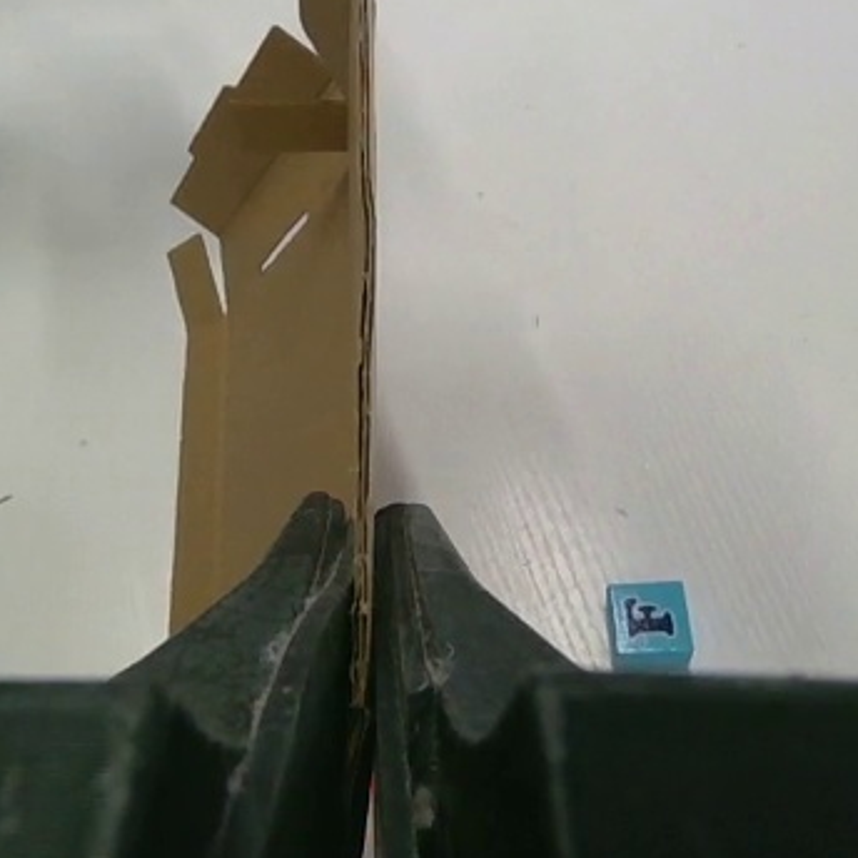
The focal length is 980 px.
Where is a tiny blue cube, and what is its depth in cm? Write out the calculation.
Pixel: (652, 637)
Edges: (611, 630), (690, 625)
Size in the image = sqrt((690 - 611)^2 + (630 - 625)^2) = 79 px
Real size ≈ 2.9 cm
Depth = focal length * real size / size in the image = 980 * 2.9 / 79 = 36.0 cm
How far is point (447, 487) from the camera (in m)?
0.434
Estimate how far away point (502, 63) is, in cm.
57.8
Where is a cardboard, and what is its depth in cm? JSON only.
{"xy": [275, 185], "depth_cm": 38.8}
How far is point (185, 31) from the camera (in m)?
0.653
